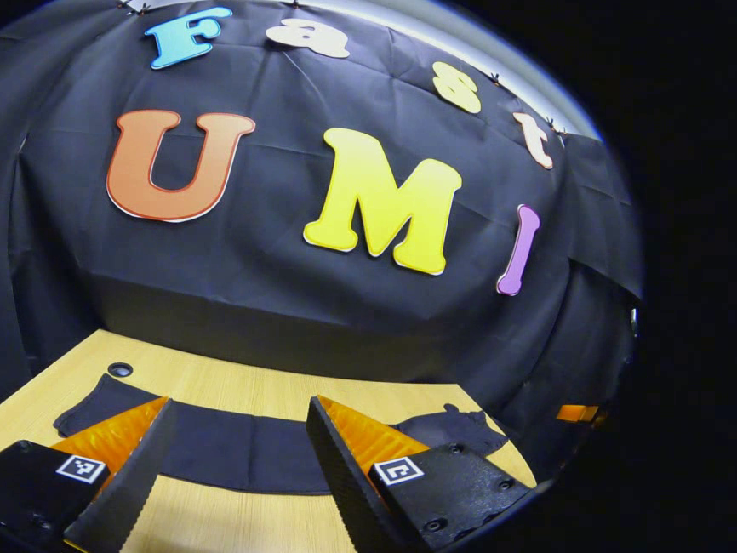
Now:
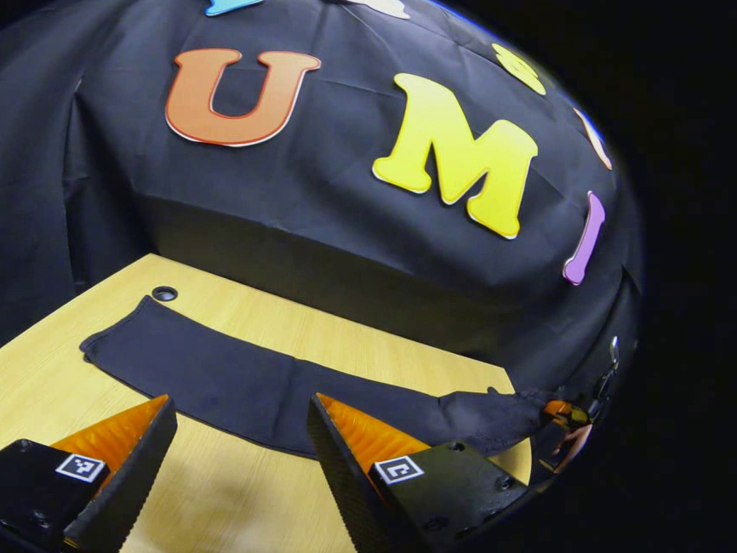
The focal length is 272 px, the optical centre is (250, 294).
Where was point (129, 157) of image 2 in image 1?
[73, 232]
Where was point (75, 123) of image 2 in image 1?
[20, 191]
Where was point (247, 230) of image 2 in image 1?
[191, 303]
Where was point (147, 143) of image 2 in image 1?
[90, 217]
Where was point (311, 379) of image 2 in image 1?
[272, 431]
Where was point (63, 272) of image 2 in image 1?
[15, 347]
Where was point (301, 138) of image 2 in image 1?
[236, 208]
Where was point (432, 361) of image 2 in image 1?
[383, 394]
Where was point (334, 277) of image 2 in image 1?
[277, 338]
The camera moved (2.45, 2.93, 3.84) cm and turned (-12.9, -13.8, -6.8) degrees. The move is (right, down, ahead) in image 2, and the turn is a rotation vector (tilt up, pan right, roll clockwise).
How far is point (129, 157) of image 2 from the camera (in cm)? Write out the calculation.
In image 1: (73, 232)
Lens distortion: too large to triangulate
Depth ≈ 49.7 cm
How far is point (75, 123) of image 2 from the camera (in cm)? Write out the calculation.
In image 1: (20, 191)
Lens distortion: too large to triangulate
Depth ≈ 44.6 cm
